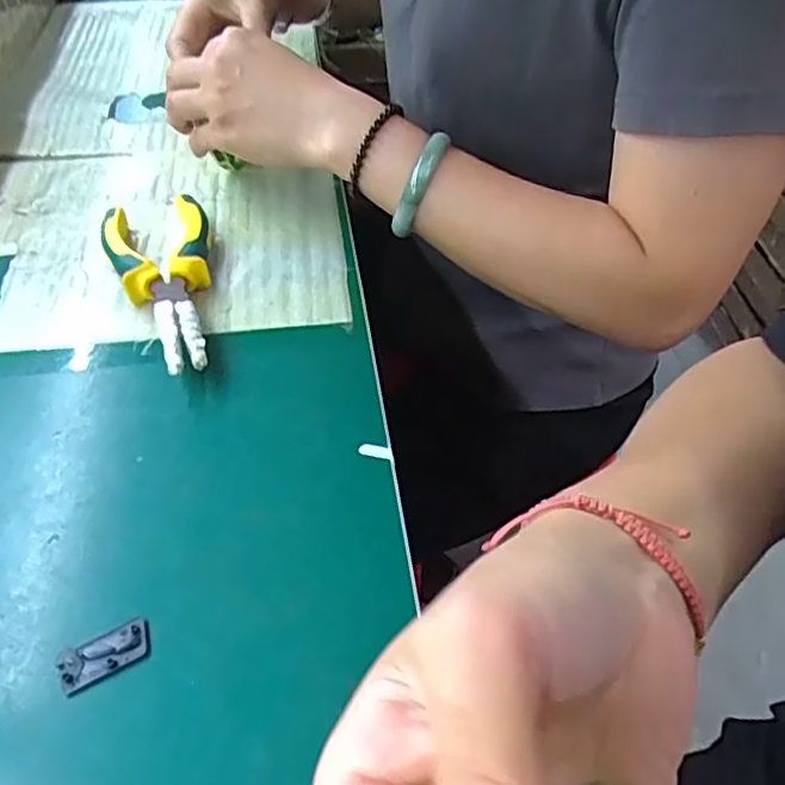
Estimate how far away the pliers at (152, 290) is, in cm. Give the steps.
Edges: (175, 198), (207, 366)
Actual span across the line of sight ≈ 9.9 cm
Span in pixels = √((207 − 175)² + (366 − 198)²) = 171 px
Focal length ≈ 730 px
Depth = focal length × actual span ÷ span in pixels = 730 × 9.9 ÷ 171 = 42.3 cm
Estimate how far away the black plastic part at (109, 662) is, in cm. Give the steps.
Edges: (58, 677), (149, 631)
Actual span across the line of sight ≈ 3.9 cm
Span in pixels = √((149 − 58)² + (677 − 631)²) = 102 px
Depth = focal length × actual span ÷ span in pixels = 730 × 3.9 ÷ 102 = 27.9 cm
